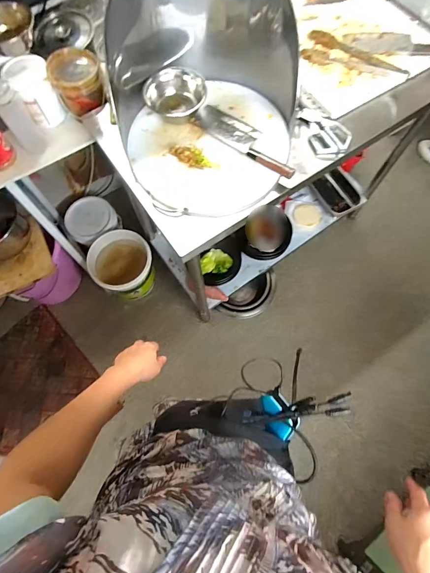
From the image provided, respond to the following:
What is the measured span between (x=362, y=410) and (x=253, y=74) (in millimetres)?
1255

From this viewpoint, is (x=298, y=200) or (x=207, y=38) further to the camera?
(x=298, y=200)

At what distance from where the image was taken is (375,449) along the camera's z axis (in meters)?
1.23

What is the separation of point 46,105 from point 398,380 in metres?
1.55

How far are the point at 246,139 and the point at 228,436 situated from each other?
66.3 centimetres

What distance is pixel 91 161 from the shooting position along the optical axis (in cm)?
148.1

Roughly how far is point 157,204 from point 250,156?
0.25 meters

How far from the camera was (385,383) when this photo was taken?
1327mm

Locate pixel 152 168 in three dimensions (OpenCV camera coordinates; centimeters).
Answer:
(-15.1, -28.4, 78.3)

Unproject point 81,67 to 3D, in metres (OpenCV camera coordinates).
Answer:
(-0.363, -0.593, 0.887)

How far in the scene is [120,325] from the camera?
1.50m

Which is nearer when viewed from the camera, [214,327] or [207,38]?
[207,38]

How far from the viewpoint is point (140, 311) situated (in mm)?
1486

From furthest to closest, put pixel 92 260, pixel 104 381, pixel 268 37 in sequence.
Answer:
pixel 92 260, pixel 268 37, pixel 104 381

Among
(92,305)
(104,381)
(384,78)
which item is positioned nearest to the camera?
(104,381)

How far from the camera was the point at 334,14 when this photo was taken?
0.96 metres

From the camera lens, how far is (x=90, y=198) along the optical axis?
57.67 inches

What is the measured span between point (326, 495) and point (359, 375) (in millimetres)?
476

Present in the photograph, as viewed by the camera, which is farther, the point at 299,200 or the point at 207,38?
the point at 299,200

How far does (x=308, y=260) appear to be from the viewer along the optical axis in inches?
57.18

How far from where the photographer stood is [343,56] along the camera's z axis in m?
0.88

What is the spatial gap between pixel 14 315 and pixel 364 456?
5.274 feet

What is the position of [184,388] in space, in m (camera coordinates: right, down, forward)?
(-0.129, 0.436, 1.390)
